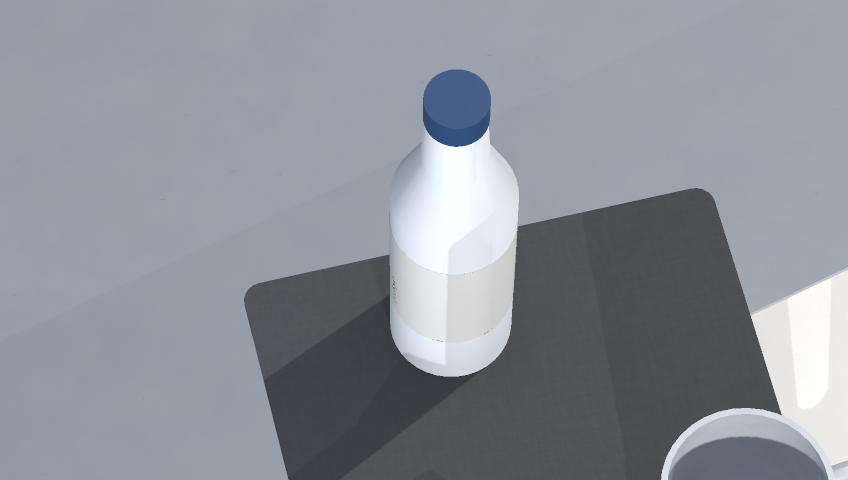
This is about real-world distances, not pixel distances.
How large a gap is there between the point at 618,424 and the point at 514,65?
0.807 metres

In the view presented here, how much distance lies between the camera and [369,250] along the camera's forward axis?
2640 mm

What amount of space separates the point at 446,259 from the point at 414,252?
1.7cm

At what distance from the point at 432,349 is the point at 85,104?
825 millimetres

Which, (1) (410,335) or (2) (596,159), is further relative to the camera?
(2) (596,159)

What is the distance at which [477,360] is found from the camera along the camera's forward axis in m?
1.926

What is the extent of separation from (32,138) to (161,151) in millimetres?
88

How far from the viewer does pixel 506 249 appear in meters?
1.839

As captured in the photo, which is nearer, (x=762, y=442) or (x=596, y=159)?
(x=762, y=442)

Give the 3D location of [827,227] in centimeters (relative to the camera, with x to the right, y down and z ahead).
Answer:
(27.1, -0.8, 265.0)

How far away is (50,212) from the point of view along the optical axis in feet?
8.699

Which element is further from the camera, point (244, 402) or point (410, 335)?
point (244, 402)

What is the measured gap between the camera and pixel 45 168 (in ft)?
8.748

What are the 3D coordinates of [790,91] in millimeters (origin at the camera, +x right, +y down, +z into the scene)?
(251, -102, 2696)

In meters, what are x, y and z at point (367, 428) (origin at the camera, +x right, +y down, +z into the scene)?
(-0.028, 0.092, 1.924)

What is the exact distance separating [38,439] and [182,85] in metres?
0.278

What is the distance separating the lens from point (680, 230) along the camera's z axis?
1.973 meters

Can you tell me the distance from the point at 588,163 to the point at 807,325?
2.397 ft

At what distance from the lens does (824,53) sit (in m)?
2.710

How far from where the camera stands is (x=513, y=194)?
181.8 cm

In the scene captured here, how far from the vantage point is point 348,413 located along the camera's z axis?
192.7cm
